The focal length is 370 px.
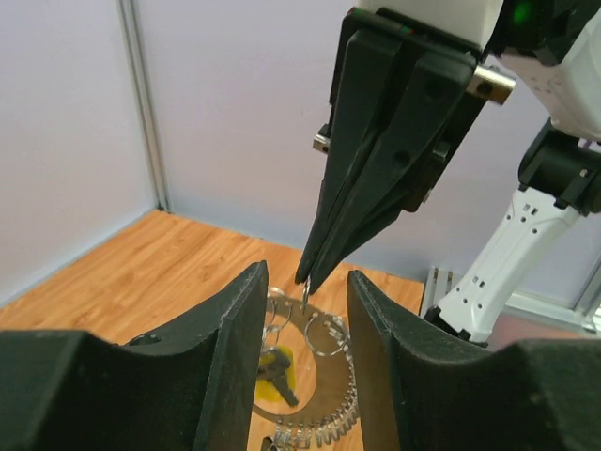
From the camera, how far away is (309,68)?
0.707 m

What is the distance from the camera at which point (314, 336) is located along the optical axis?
196mm

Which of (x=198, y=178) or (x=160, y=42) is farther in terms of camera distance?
(x=198, y=178)

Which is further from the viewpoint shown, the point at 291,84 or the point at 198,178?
the point at 198,178

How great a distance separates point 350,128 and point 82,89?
0.775 m

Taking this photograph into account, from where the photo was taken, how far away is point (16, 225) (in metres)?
0.679

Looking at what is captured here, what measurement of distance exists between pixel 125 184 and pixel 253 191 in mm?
317

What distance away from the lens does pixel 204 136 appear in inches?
34.48

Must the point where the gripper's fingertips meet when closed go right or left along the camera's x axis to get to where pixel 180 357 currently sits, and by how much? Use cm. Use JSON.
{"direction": "left", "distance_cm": 1.8}

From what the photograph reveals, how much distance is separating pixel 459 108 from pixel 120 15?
858mm

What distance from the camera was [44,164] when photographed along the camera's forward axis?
702 millimetres

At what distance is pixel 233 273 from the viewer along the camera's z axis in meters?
0.773

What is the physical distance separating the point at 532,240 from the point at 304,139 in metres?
0.493

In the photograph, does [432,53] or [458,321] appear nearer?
[432,53]

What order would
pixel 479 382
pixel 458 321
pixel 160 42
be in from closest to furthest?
pixel 479 382 → pixel 458 321 → pixel 160 42

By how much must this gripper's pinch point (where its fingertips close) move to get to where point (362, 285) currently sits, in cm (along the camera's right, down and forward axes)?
(1.9, -0.1, -3.2)

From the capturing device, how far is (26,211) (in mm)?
692

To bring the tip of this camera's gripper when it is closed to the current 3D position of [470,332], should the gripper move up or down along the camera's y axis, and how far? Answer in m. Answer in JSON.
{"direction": "down", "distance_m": 0.109}

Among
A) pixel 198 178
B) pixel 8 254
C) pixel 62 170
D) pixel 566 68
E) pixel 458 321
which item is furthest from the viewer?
pixel 198 178

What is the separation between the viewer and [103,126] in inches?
31.68

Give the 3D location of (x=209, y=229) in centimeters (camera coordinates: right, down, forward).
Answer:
(-24.0, 0.2, 91.2)

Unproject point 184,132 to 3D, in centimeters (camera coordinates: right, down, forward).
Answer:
(-29.7, -23.4, 89.2)

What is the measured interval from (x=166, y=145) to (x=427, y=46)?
892mm

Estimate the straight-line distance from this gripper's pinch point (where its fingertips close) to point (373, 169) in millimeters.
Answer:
60

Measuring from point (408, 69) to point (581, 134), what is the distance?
12.86 inches

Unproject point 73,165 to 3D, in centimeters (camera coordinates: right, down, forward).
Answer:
(-48.7, -13.2, 75.9)

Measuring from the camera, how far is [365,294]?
108 millimetres
